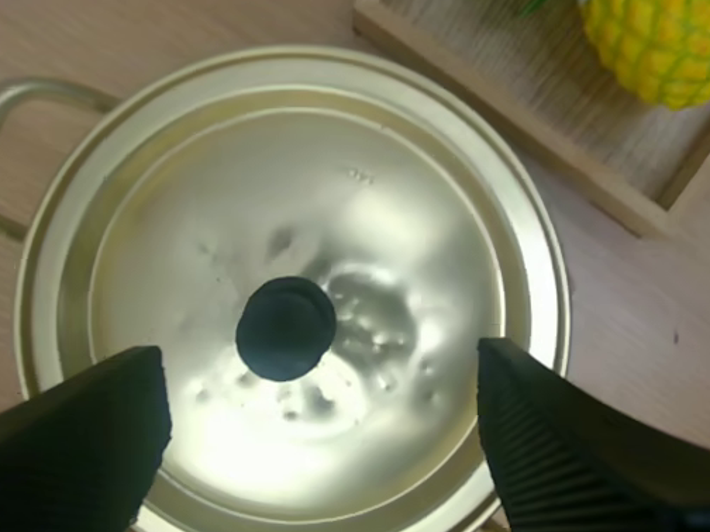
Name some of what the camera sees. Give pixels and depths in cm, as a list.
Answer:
- black knob [285,325]: 14.3 cm

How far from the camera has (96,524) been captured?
95 mm

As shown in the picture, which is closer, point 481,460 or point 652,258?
point 481,460

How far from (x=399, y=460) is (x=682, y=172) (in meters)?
0.169

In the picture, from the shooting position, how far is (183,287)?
169 mm

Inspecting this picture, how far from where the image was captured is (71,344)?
0.172 metres

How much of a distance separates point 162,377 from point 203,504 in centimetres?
7.4

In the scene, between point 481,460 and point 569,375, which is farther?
point 569,375

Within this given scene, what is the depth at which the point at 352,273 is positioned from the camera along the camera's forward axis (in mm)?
166

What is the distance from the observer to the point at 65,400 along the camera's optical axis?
0.294 feet

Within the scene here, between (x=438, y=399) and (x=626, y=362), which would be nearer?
(x=438, y=399)

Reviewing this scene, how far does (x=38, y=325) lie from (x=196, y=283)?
0.048 metres

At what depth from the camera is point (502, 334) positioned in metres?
0.170

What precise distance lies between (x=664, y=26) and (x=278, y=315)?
6.21 inches

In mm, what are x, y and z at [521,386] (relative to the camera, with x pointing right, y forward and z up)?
(28, 92, -20)

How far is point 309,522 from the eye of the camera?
17.6cm

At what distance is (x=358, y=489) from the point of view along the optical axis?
0.174 metres

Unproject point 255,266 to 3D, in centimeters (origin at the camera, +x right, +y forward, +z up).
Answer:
(-2.9, 16.6, 0.0)
